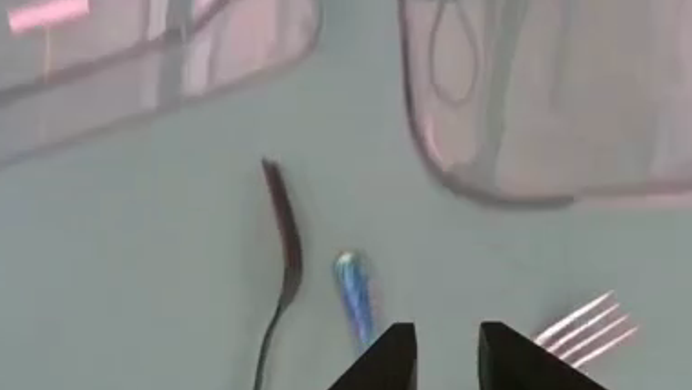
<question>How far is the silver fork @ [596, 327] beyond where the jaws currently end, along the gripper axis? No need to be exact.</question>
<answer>Looks like 15 cm.</answer>
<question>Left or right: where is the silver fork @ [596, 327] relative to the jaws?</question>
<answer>Right, as far as I can tell.</answer>
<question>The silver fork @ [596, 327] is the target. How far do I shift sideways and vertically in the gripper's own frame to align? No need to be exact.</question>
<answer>Move 9 cm right and 7 cm down.</answer>
